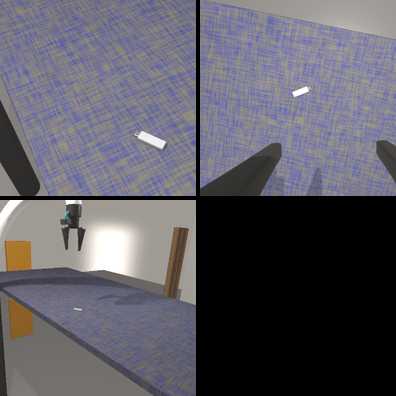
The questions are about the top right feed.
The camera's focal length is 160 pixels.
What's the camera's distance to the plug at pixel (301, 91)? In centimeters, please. 38.4 cm
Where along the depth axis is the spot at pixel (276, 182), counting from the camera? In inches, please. 16.8 in
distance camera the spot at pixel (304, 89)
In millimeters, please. 382 mm
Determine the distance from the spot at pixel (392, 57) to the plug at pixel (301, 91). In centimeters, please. 22.6 cm
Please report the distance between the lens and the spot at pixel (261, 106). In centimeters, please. 41.6 cm
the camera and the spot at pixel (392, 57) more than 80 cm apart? no
